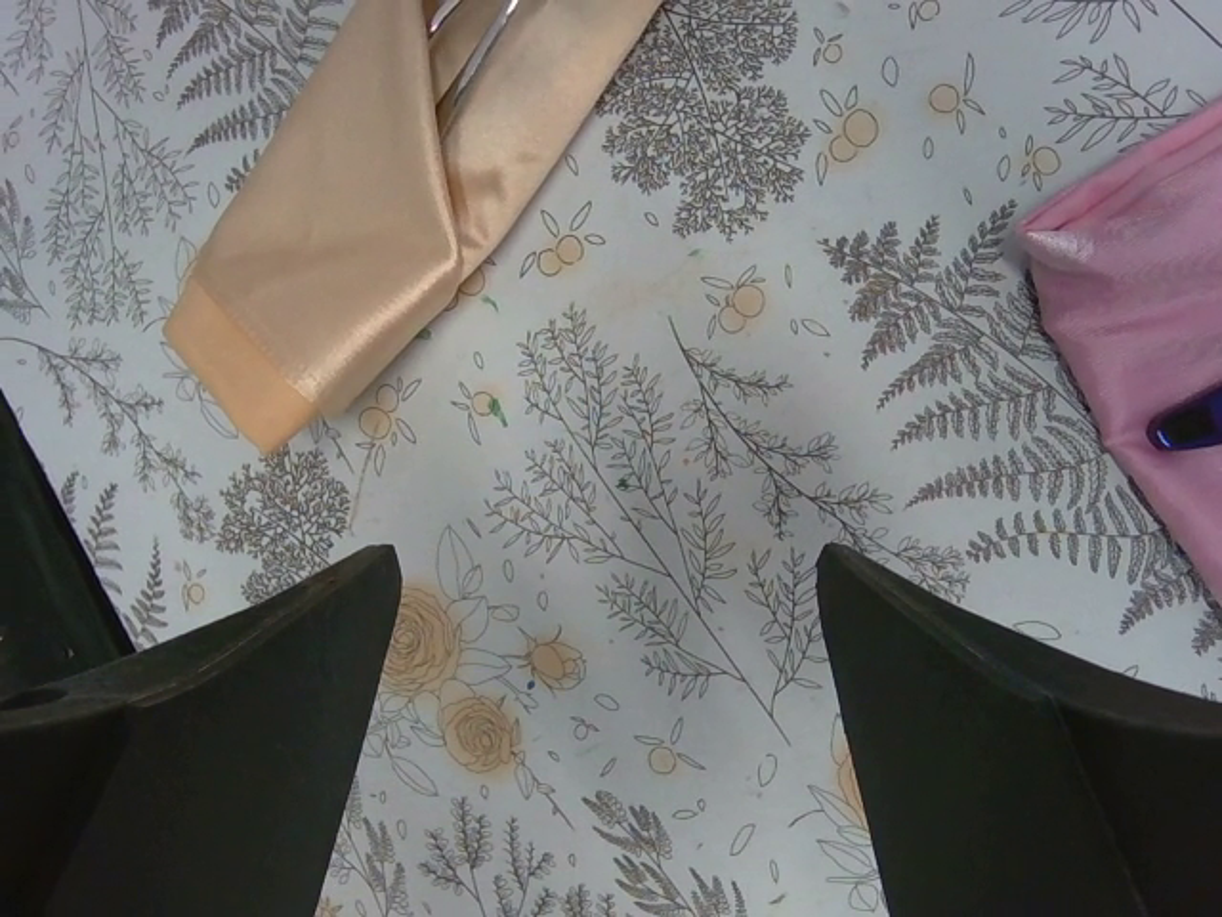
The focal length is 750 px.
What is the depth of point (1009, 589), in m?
0.22
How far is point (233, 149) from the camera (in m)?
0.28
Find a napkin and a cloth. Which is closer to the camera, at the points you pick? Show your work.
Napkin: pixel (358, 224), depth ≈ 23.5 cm
Cloth: pixel (1127, 247), depth ≈ 18.8 cm
Comparison: 18.8 < 23.5
Closer to the camera: cloth
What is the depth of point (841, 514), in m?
0.23
